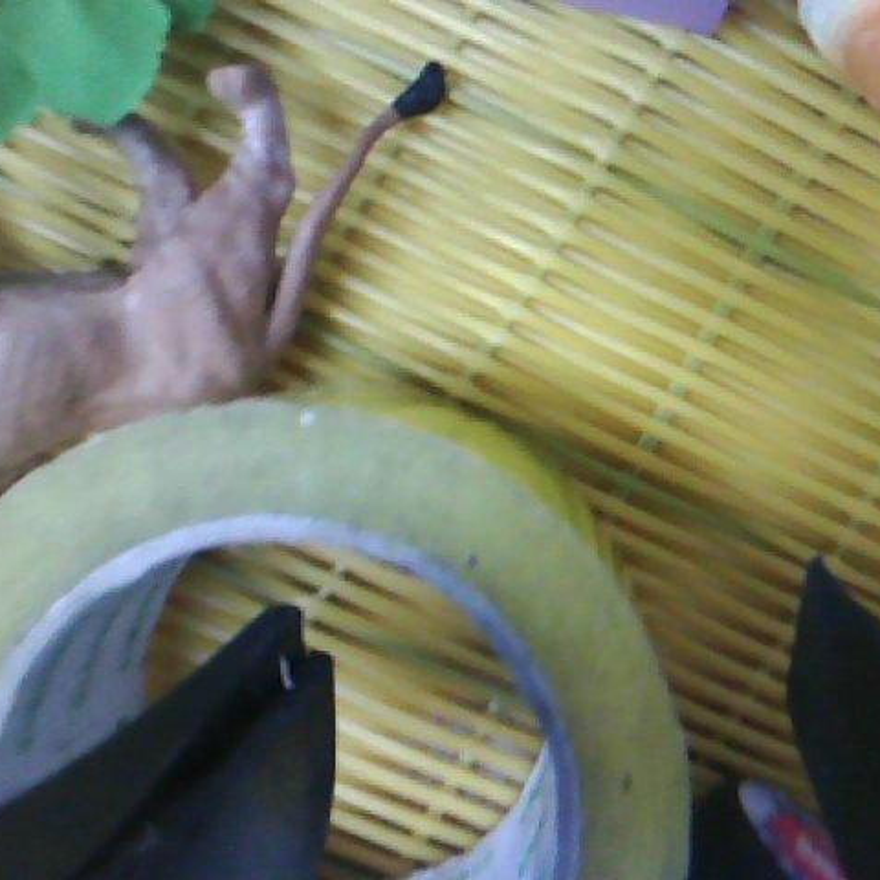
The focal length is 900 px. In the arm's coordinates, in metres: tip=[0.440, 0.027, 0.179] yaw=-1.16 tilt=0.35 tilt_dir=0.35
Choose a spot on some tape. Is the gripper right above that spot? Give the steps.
Tape: at (70, 563)
Where the gripper would land: (561, 654)
Error right in the picture: about -0.066 m
Error up in the picture: about 0.014 m
Picture right, in the arm's axes = (cos(yaw), sin(yaw)) = (cos(-1.16), sin(-1.16)) = (0.399, -0.917)
Picture up, in the arm's axes = (-sin(yaw), cos(yaw)) = (0.917, 0.399)
Move = error right * picture right + error up * picture up = -0.066 * (0.399, -0.917) + 0.014 * (0.917, 0.399) = (-0.013, 0.066) m
Goal = tip + move = (0.440, 0.027) + (-0.013, 0.066) = (0.427, 0.093) m
Length of the move = sqrt((-0.013)^2 + 0.066^2) = 0.067 m
Lined up (within 0.02 m)? 0.067 >= 0.02, so no
